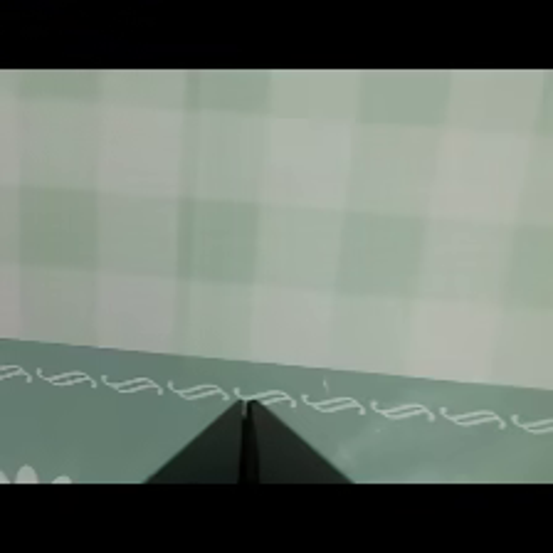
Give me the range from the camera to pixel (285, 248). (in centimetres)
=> Its depth is about 28.5 cm.
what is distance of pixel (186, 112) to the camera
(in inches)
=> 10.9 in.
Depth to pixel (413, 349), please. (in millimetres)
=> 291 mm, roughly.
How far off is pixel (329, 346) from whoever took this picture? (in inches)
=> Approximately 11.6 in.
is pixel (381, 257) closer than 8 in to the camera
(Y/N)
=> N.
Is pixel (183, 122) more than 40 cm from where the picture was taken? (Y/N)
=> N.
